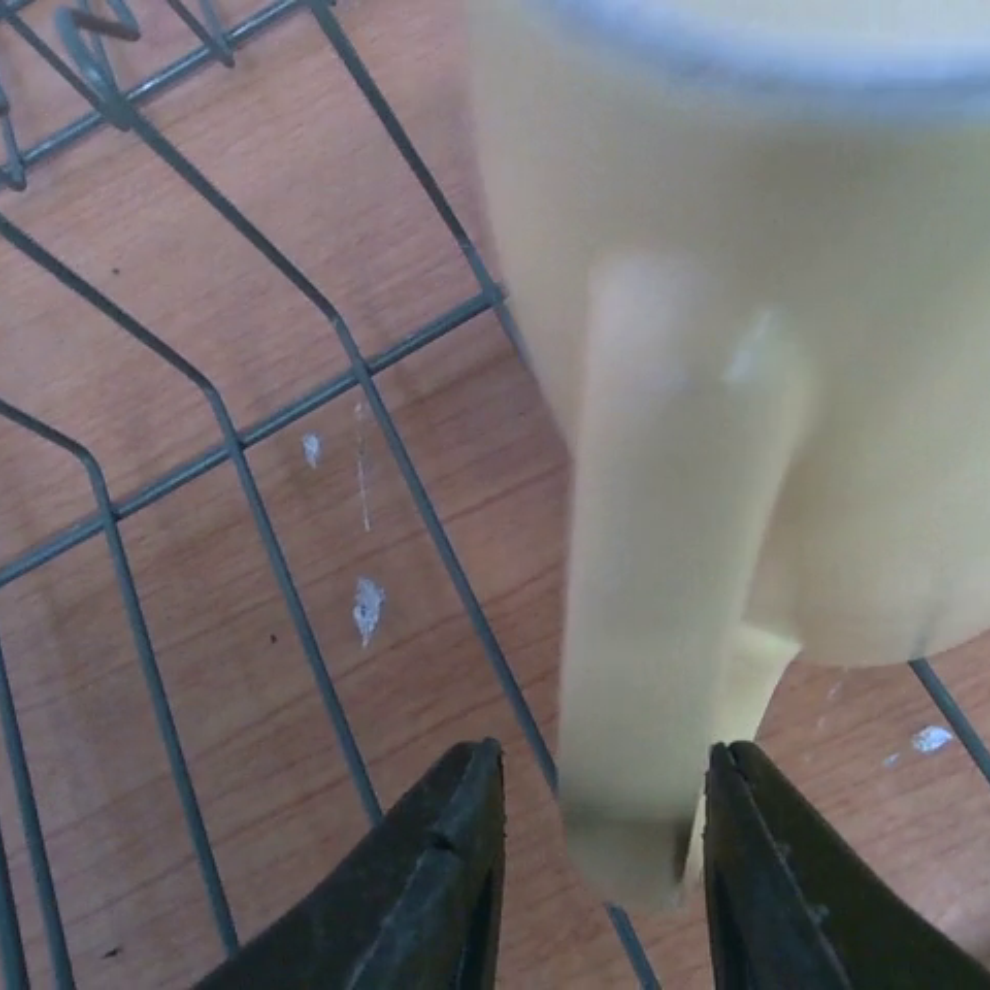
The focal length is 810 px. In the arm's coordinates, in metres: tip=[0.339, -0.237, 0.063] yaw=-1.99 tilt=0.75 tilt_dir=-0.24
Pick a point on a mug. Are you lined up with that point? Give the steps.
Mug: at (881, 215)
Where the gripper would land if lowered straight down: (604, 792)
Offset right in the image ≈ 0.035 m
Offset up in the image ≈ 0.064 m
Image right, in the arm's axes = (cos(yaw), sin(yaw)) = (cos(-1.99), sin(-1.99)) = (-0.407, -0.913)
Image up, in the arm's axes = (-sin(yaw), cos(yaw)) = (0.913, -0.407)
Move = offset right × image right + offset up × image up = 0.035 × (-0.407, -0.913) + 0.064 × (0.913, -0.407) = (0.044, -0.058) m
Goal = tip + move = (0.339, -0.237) + (0.044, -0.058) = (0.383, -0.295) m
Distance to move = √(0.044² + (-0.058)²) = 0.073 m
Lined up (within 0.02 m)? 0.073 ≥ 0.02, so no
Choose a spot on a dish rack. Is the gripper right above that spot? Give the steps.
Dish rack: at (85, 73)
Where the gripper would land if lowered straight down: (604, 792)
Offset right in the image ≈ -0.150 m
Offset up in the image ≈ 0.179 m
Image right, in the arm's axes = (cos(yaw), sin(yaw)) = (cos(-1.99), sin(-1.99)) = (-0.407, -0.913)
Image up, in the arm's axes = (-sin(yaw), cos(yaw)) = (0.913, -0.407)
Move = offset right × image right + offset up × image up = -0.150 × (-0.407, -0.913) + 0.179 × (0.913, -0.407) = (0.224, 0.064) m
Goal = tip + move = (0.339, -0.237) + (0.224, 0.064) = (0.563, -0.173) m
Distance to move = √(0.224² + 0.064²) = 0.233 m
Lined up (within 0.02 m)? 0.233 ≥ 0.02, so no
